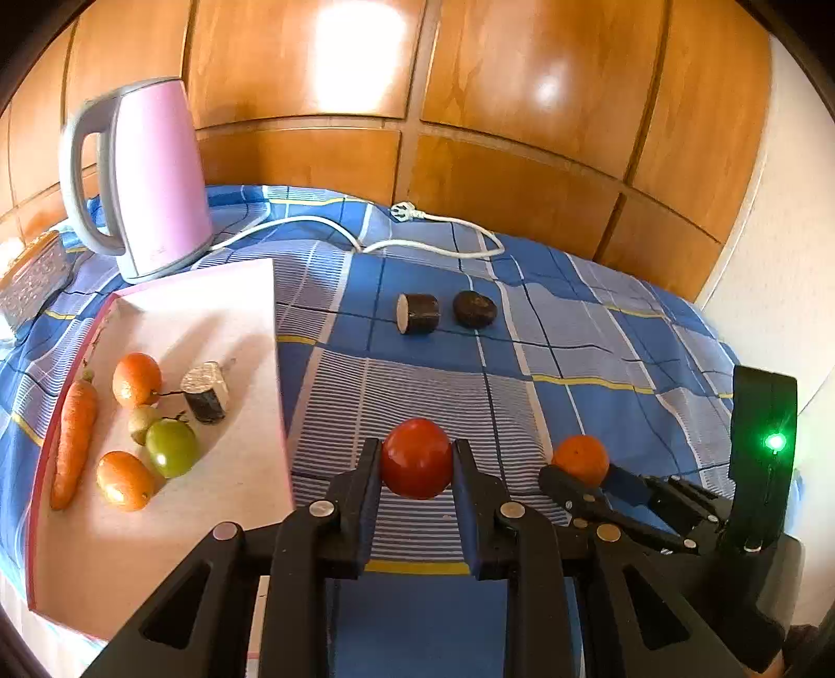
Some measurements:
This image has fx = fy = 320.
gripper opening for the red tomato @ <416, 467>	2.4 centimetres
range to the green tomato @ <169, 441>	13.0 centimetres
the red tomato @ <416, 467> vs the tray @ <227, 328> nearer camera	the red tomato
